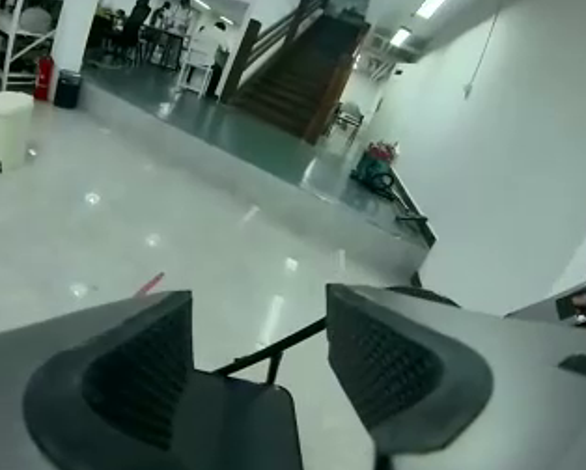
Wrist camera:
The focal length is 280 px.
depth at the small white bin at (4, 131): 0.9 m
the point at (331, 243) z-depth: 2.2 m
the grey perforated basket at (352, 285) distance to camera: not in the image
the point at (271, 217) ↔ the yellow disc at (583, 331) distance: not in the image
nearer the camera, the point at (499, 273) or the point at (443, 185): the point at (499, 273)
